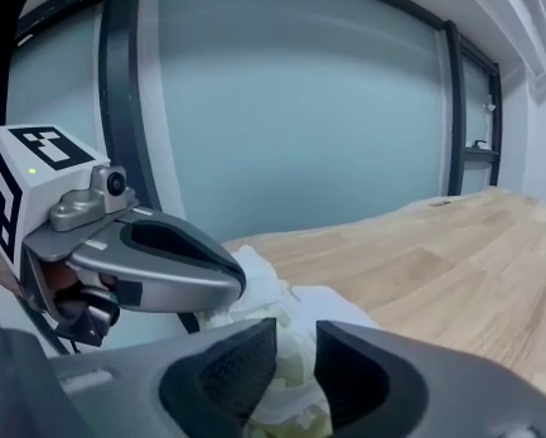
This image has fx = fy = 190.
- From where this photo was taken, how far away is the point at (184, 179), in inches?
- Approximately 27.8in
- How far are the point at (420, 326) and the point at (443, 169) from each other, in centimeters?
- Approximately 136.7cm
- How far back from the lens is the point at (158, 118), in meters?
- Approximately 0.612m
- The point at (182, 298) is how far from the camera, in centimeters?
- Approximately 10.4cm
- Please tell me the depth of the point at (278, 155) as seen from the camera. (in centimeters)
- Approximately 75.3cm
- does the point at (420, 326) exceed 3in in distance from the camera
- Yes
